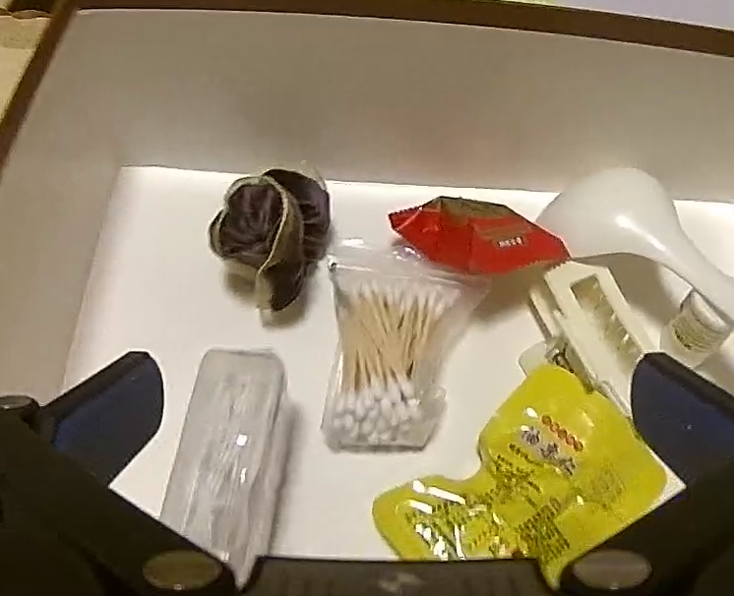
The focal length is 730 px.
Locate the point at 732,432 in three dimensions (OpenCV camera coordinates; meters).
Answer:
(0.053, 0.022, 0.098)

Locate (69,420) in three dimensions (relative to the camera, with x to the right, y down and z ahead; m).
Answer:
(-0.048, 0.021, 0.112)

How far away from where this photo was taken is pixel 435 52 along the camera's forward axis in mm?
292

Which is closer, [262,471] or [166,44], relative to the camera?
[262,471]

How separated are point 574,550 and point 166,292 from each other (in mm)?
210

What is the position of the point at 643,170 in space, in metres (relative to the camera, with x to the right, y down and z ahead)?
(0.141, -0.062, 0.350)

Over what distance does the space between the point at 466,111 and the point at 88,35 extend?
6.78 inches

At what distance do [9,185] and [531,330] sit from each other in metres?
0.230

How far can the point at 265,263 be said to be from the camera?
298mm

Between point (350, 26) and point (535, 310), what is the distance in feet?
0.504

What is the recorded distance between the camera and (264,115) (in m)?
0.328

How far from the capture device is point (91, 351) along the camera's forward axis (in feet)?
1.034

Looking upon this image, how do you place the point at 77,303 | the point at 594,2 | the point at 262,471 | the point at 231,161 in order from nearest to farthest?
the point at 262,471
the point at 77,303
the point at 231,161
the point at 594,2

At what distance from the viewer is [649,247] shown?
0.996ft

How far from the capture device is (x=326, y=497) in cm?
29.1

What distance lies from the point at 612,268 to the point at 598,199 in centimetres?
4.3

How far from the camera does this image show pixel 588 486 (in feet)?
0.920

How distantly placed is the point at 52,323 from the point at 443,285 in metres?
0.172

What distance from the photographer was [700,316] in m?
0.292

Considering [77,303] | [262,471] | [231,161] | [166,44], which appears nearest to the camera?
[262,471]

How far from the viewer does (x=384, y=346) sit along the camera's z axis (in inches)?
11.98

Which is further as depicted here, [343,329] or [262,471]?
[343,329]

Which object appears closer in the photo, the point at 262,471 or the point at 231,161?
the point at 262,471
